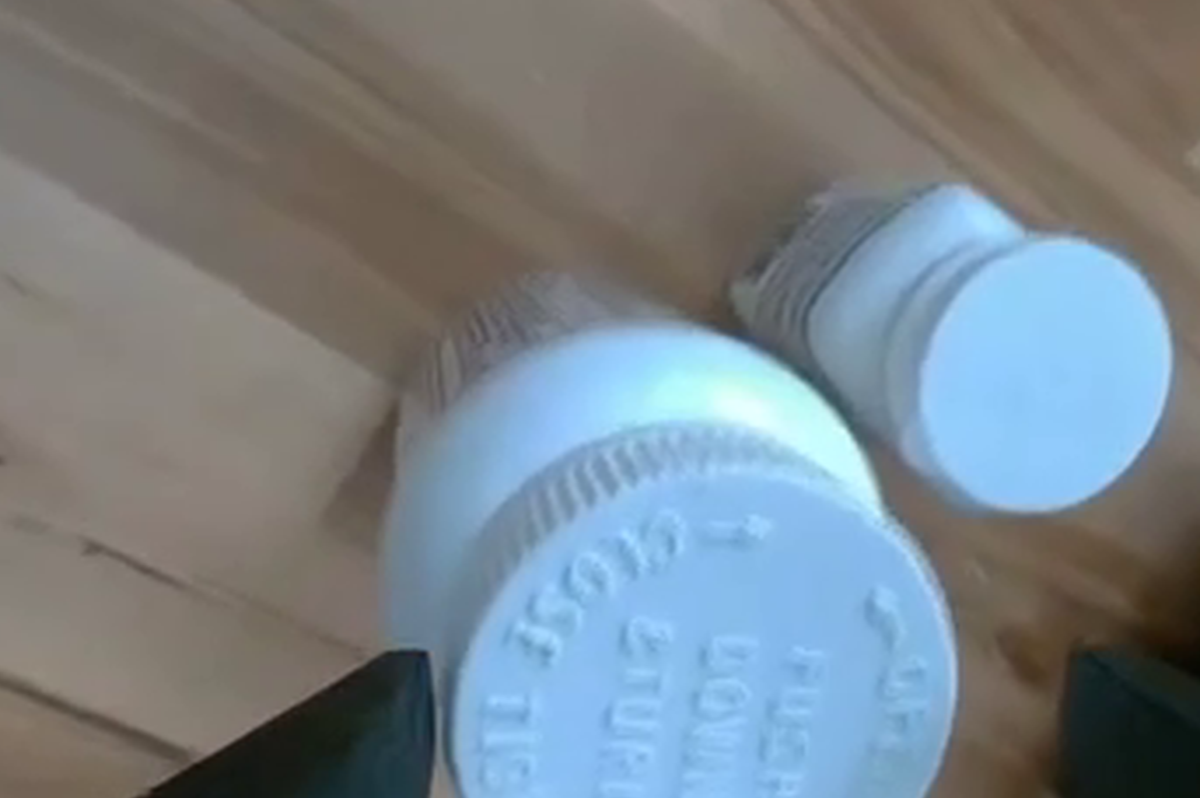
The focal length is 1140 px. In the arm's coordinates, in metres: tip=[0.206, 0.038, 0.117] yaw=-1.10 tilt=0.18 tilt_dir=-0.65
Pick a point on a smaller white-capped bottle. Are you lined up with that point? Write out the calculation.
Smaller white-capped bottle: at (988, 341)
Going straight down, the gripper lands at: (771, 690)
Error right in the picture: about 0.044 m
Error up in the picture: about 0.025 m
Picture right, in the arm's axes = (cos(yaw), sin(yaw)) = (cos(-1.10), sin(-1.10)) = (0.454, -0.891)
Picture up, in the arm's axes = (-sin(yaw), cos(yaw)) = (0.891, 0.454)
Move = error right * picture right + error up * picture up = 0.044 * (0.454, -0.891) + 0.025 * (0.891, 0.454) = (0.042, -0.028) m
Target = tip + move = (0.206, 0.038) + (0.042, -0.028) = (0.248, 0.010) m
Length of the move = sqrt(0.042^2 + (-0.028)^2) = 0.050 m
Lined up (within 0.02 m)? 0.050 >= 0.02, so no
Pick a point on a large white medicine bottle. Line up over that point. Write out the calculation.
Large white medicine bottle: at (673, 656)
Going straight down, the gripper lands at: (771, 690)
Error right in the picture: about -0.010 m
Error up in the picture: about 0.005 m
Picture right, in the arm's axes = (cos(yaw), sin(yaw)) = (cos(-1.10), sin(-1.10)) = (0.454, -0.891)
Picture up, in the arm's axes = (-sin(yaw), cos(yaw)) = (0.891, 0.454)
Move = error right * picture right + error up * picture up = -0.010 * (0.454, -0.891) + 0.005 * (0.891, 0.454) = (0.000, 0.011) m
Target = tip + move = (0.206, 0.038) + (0.000, 0.011) = (0.206, 0.049) m
Length of the move = sqrt(0.000^2 + 0.011^2) = 0.011 m
Already lined up (within 0.02 m)? 0.011 < 0.02, so yes
